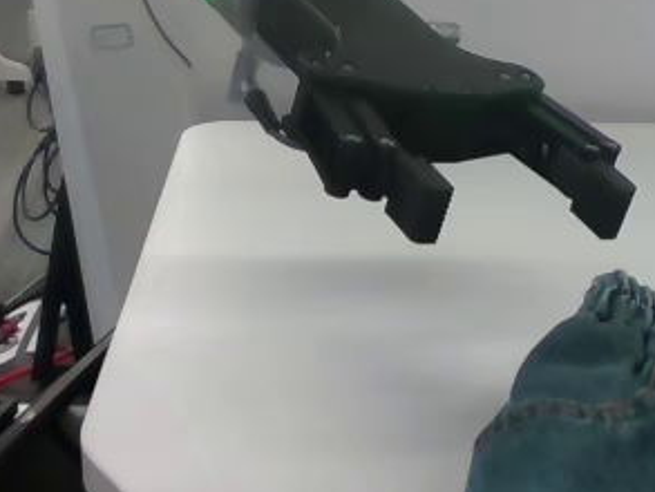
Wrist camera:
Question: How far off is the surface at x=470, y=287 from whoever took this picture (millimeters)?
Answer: Approximately 635 mm.

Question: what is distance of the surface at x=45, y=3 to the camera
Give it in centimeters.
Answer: Approximately 171.0 cm.

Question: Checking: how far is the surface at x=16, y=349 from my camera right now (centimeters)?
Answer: Approximately 207.1 cm.

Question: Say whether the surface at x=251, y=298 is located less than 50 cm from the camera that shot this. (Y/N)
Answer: N.

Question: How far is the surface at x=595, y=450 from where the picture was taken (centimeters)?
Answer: Approximately 44.1 cm.

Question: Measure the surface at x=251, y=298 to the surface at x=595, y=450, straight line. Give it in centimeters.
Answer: Approximately 22.9 cm.

